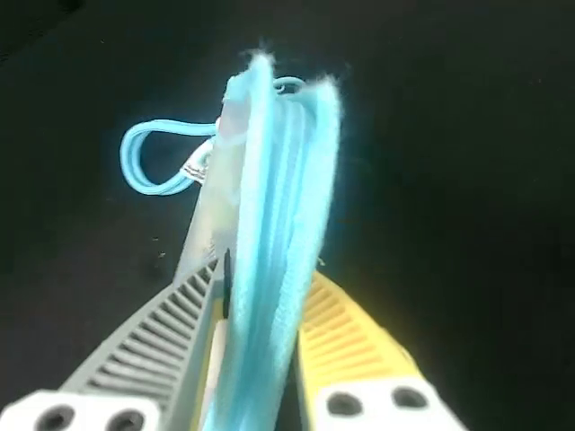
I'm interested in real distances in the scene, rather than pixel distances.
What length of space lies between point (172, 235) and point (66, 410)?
20.6 centimetres

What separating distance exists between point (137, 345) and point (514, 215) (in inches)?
8.40

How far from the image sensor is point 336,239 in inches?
9.64

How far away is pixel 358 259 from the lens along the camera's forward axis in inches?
9.39

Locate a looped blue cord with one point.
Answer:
[148,162]

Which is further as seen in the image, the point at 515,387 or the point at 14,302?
the point at 14,302

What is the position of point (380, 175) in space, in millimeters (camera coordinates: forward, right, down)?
(252, 58, -25)

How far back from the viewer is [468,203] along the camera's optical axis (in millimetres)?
235

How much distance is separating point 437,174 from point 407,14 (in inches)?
4.81

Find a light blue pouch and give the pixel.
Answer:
(270,225)

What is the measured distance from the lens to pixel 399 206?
24.3 centimetres

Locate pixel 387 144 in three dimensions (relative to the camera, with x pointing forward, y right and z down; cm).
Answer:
(25.7, 6.4, -4.5)

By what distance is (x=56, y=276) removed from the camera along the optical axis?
0.281m

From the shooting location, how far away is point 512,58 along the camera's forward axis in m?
0.257

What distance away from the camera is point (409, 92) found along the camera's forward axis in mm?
265

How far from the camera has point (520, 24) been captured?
0.864 ft

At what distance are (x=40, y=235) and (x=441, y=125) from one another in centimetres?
28.6
